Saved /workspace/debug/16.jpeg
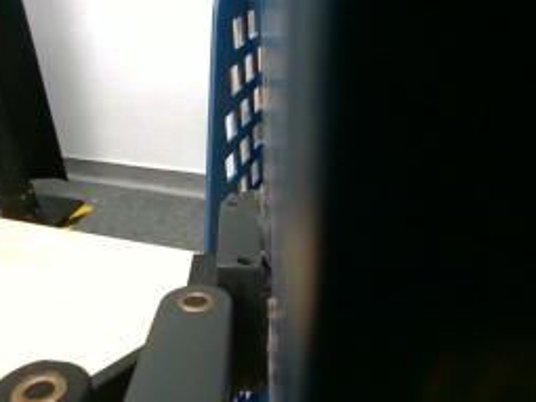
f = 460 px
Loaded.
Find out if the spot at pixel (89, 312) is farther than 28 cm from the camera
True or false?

True

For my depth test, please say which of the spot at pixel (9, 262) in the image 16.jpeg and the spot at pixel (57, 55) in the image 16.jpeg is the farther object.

Between the spot at pixel (9, 262) in the image 16.jpeg and the spot at pixel (57, 55) in the image 16.jpeg, the one lying at greater depth is the spot at pixel (57, 55) in the image 16.jpeg.

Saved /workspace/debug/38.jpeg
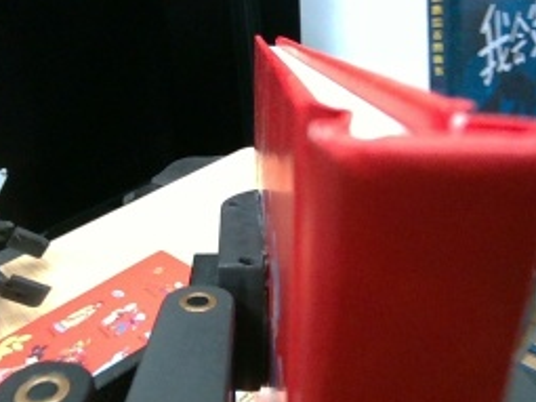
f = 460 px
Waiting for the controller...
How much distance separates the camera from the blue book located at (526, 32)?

The estimated depth of the blue book located at (526, 32) from the camera is 23 cm.

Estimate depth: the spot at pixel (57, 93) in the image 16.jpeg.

Measured from the camera, the spot at pixel (57, 93) in the image 16.jpeg is 165 cm away.

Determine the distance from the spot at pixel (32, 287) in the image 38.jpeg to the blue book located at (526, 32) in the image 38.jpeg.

In the real scene, the spot at pixel (32, 287) in the image 38.jpeg and the blue book located at (526, 32) in the image 38.jpeg are separated by 42 cm, point to point.

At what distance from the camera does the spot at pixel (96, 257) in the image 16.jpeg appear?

From the lens, the spot at pixel (96, 257) in the image 16.jpeg is about 46 cm away.

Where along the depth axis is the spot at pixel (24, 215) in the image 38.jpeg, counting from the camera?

The spot at pixel (24, 215) in the image 38.jpeg has a depth from the camera of 143 cm.

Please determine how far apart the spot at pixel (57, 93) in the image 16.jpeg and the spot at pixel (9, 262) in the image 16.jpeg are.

The spot at pixel (9, 262) in the image 16.jpeg lies at a distance from the spot at pixel (57, 93) in the image 16.jpeg of about 137 cm.

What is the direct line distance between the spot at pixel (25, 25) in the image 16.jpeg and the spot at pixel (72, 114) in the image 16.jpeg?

Measured point to point, the spot at pixel (25, 25) in the image 16.jpeg and the spot at pixel (72, 114) in the image 16.jpeg are 42 cm apart.

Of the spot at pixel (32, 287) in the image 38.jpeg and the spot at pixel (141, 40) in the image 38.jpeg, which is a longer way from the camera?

Between the spot at pixel (32, 287) in the image 38.jpeg and the spot at pixel (141, 40) in the image 38.jpeg, the more distant from the lens is the spot at pixel (141, 40) in the image 38.jpeg.

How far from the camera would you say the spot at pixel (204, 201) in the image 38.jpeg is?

The camera sees the spot at pixel (204, 201) in the image 38.jpeg at a depth of 61 cm.

